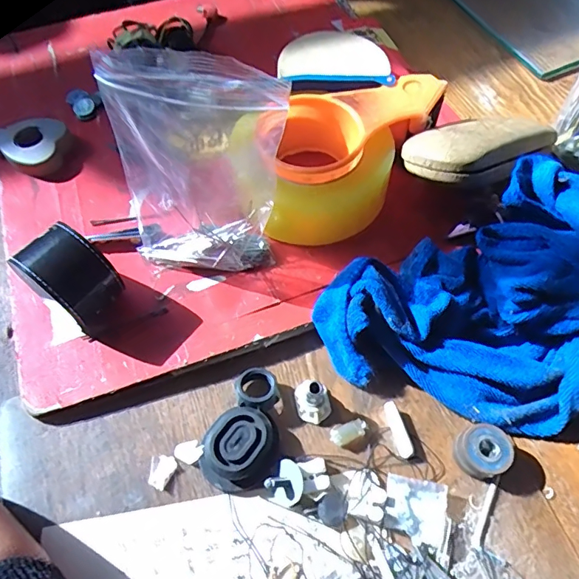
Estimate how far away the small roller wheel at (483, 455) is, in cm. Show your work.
Edges: (452, 451), (515, 451)
Real size ~ 3.8 cm
Size in pixels = 515 - 452 = 63 px
Focal length ~ 480 px
Depth = focal length * real size / size in pixels = 480 * 3.8 / 63 = 29.0 cm
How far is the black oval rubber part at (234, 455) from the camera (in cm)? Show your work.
Edges: (239, 406), (239, 492)
Real size ~ 5.3 cm
Size in pixels = 492 - 406 = 86 px
Depth = focal length * real size / size in pixels = 480 * 5.3 / 86 = 29.6 cm
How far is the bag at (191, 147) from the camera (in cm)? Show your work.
Edges: (191, 51), (191, 267)
Real size ~ 13.8 cm
Size in pixels = 267 - 51 = 216 px
Depth = focal length * real size / size in pixels = 480 * 13.8 / 216 = 30.7 cm
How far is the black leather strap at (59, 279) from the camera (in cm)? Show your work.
Edges: (13, 255), (99, 330)
Real size ~ 7.7 cm
Size in pixels = sqrt((99 - 13)**2 + (330 - 255)**2) = 114 px
Depth = focal length * real size / size in pixels = 480 * 7.7 / 114 = 32.4 cm
